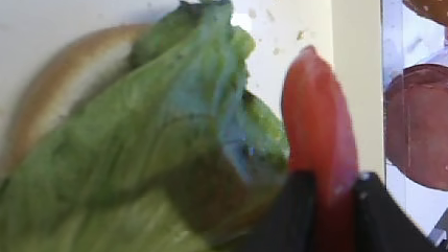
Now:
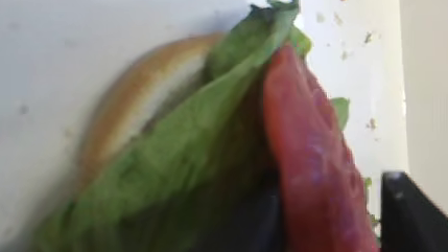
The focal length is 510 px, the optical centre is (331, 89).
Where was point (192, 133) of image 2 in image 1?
[120, 113]
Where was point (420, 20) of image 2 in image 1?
[350, 21]
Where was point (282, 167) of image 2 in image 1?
moved
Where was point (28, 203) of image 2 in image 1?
out of view
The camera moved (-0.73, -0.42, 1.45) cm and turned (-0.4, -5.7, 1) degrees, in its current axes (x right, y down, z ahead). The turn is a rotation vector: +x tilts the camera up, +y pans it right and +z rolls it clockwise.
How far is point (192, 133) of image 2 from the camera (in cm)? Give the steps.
Match in image 1: (120, 113)
Lens distortion: small
With the camera's turn undone = (120, 113) rotated by (0.4, 5.7, -1) degrees = (178, 112)
Disparity in y = 112 − 133 = -21 px
Pixels from centre = 112 − 89 = 23 px
Depth = (focal length × move down − pixels from centre × move ahead) / disparity = (510 × (-0.42) − 23 × 1.45) / (-21) = (-214.2 − 33.35) / (-21) = -247.55 / (-21) = 11.8 cm
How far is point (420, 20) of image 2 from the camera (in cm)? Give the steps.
Match in image 1: (350, 21)
Lens distortion: small
With the camera's turn undone = (350, 21) rotated by (0.4, 5.7, -1) degrees = (400, 16)
Disparity in x = 400 − 420 = -20 px
Pixels from centre = 400 − 331 = 69 px
Depth = (focal length × move right − pixels from centre × move ahead) / disparity = (510 × (-0.73) − 69 × 1.45) / (-20) = (-372.3 − 100.05) / (-20) = -472.35 / (-20) = 23.6 cm
